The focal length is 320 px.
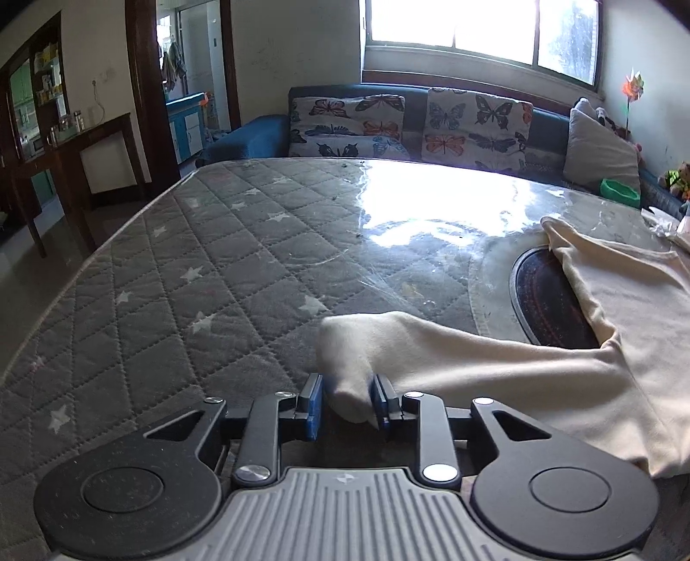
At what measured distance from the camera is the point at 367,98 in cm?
144.9

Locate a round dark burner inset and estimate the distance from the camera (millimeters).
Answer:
(547, 298), 256 millimeters

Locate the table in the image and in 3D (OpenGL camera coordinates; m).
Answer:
(180, 276), at (-0.160, 0.026, -0.280)

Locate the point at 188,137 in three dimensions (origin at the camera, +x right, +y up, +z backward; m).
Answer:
(-1.622, 1.692, -2.678)

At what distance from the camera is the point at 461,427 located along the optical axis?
0.090m

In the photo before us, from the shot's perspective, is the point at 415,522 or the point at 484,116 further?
the point at 484,116

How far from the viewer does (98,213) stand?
214.2 cm

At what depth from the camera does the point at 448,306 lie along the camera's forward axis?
24.5 cm

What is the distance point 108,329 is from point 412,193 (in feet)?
1.266

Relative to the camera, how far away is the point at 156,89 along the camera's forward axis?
68.12 inches

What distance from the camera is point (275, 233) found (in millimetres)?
330

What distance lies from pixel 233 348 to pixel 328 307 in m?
0.078

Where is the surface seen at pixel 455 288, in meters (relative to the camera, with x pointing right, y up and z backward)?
(0.092, 0.013, -0.261)

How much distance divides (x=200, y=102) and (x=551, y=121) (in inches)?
127.65

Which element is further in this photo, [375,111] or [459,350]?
[375,111]

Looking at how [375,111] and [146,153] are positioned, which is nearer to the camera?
[375,111]

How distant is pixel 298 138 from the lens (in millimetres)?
1466

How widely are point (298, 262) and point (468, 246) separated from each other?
172 millimetres

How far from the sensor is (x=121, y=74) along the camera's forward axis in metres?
1.456
